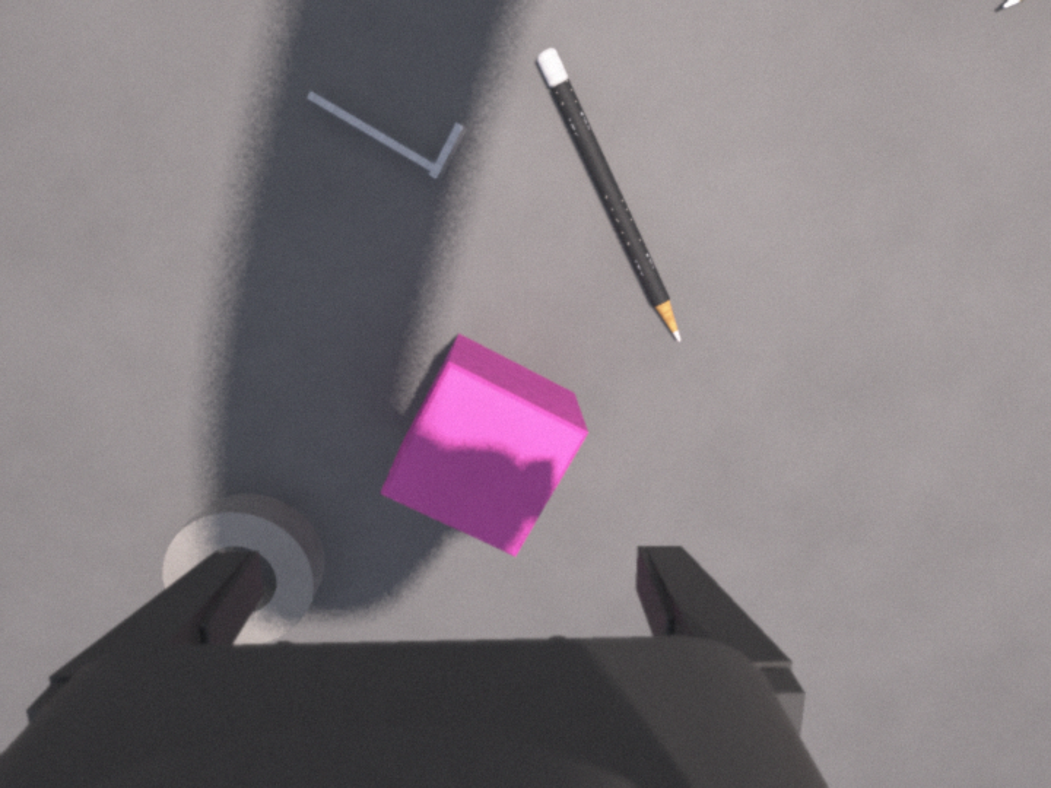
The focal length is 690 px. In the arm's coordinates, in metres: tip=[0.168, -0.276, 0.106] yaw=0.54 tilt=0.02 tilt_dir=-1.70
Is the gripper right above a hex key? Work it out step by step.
Hex key: pixel (389, 139)
Spot straight below the gripper: (474, 412)
Offset right in the picture ~ -0.034 m
Offset up in the picture ~ 0.091 m
Picture right, in the arm's axes = (cos(yaw), sin(yaw)) = (cos(0.54), sin(0.54)) = (0.858, 0.514)
Picture up, in the arm's axes = (-sin(yaw), cos(yaw)) = (-0.514, 0.858)
Move = offset right * picture right + offset up * picture up = -0.034 * (0.858, 0.514) + 0.091 * (-0.514, 0.858) = (-0.076, 0.061) m
Target = tip + move = (0.168, -0.276) + (-0.076, 0.061) = (0.092, -0.215) m
Length of the move = sqrt((-0.076)**2 + 0.061**2) = 0.097 m
Lined up (within 0.02 m)? 0.097 >= 0.02, so no
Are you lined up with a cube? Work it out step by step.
Cube: pixel (486, 447)
Spot straight below the gripper: (474, 412)
Offset right in the picture ~ 0.004 m
Offset up in the picture ~ -0.013 m
Picture right, in the arm's axes = (cos(yaw), sin(yaw)) = (cos(0.54), sin(0.54)) = (0.858, 0.514)
Picture up, in the arm's axes = (-sin(yaw), cos(yaw)) = (-0.514, 0.858)
Move = offset right * picture right + offset up * picture up = 0.004 * (0.858, 0.514) + (-0.013) * (-0.514, 0.858) = (0.010, -0.009) m
Target = tip + move = (0.168, -0.276) + (0.010, -0.009) = (0.178, -0.285) m
Length of the move = sqrt(0.010**2 + (-0.009)**2) = 0.013 m
Lined up (within 0.02 m)? 0.013 < 0.02, so yes
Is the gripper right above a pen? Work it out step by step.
Pen: pixel (606, 184)
Spot straight below the gripper: (474, 412)
Offset right in the picture ~ 0.048 m
Offset up in the picture ~ 0.076 m
Picture right, in the arm's axes = (cos(yaw), sin(yaw)) = (cos(0.54), sin(0.54)) = (0.858, 0.514)
Picture up, in the arm's axes = (-sin(yaw), cos(yaw)) = (-0.514, 0.858)
Move = offset right * picture right + offset up * picture up = 0.048 * (0.858, 0.514) + 0.076 * (-0.514, 0.858) = (0.002, 0.090) m
Target = tip + move = (0.168, -0.276) + (0.002, 0.090) = (0.170, -0.186) m
Length of the move = sqrt(0.002**2 + 0.090**2) = 0.090 m
Lined up (within 0.02 m)? 0.090 >= 0.02, so no
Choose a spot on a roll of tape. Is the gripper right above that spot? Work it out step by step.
Roll of tape: pixel (273, 540)
Spot straight below the gripper: (474, 412)
Offset right in the picture ~ -0.087 m
Offset up in the picture ~ -0.067 m
Picture right, in the arm's axes = (cos(yaw), sin(yaw)) = (cos(0.54), sin(0.54)) = (0.858, 0.514)
Picture up, in the arm's axes = (-sin(yaw), cos(yaw)) = (-0.514, 0.858)
Move = offset right * picture right + offset up * picture up = -0.087 * (0.858, 0.514) + (-0.067) * (-0.514, 0.858) = (-0.040, -0.102) m
Target = tip + move = (0.168, -0.276) + (-0.040, -0.102) = (0.128, -0.378) m
Length of the move = sqrt((-0.040)**2 + (-0.102)**2) = 0.110 m
Lined up (within 0.02 m)? 0.110 >= 0.02, so no
